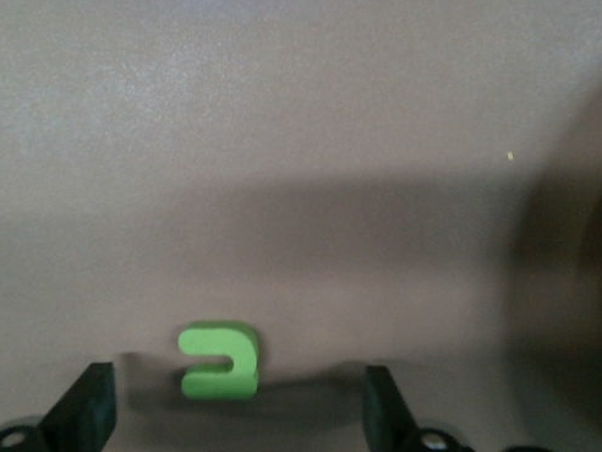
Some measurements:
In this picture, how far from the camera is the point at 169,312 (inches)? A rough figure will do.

About 6 inches from the camera.

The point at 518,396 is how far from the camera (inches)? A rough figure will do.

6 inches, roughly.

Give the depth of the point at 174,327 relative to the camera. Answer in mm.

About 154 millimeters from the camera.

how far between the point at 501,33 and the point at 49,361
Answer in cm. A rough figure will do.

It's about 18 centimeters.

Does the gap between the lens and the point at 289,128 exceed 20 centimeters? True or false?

false

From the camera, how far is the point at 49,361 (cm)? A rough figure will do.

It's 16 centimeters away.

